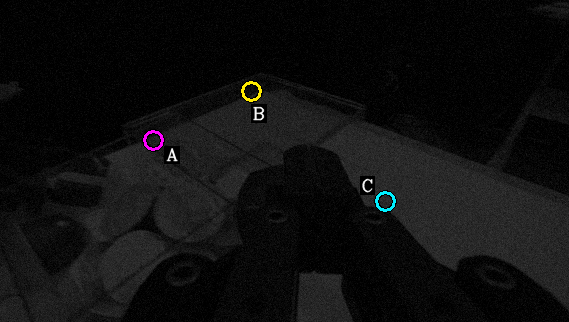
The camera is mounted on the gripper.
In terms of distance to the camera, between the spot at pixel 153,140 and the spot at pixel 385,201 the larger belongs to the spot at pixel 385,201.
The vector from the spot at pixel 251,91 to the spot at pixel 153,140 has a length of 5.8 inches.
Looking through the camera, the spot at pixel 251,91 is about 15.1 inches away.
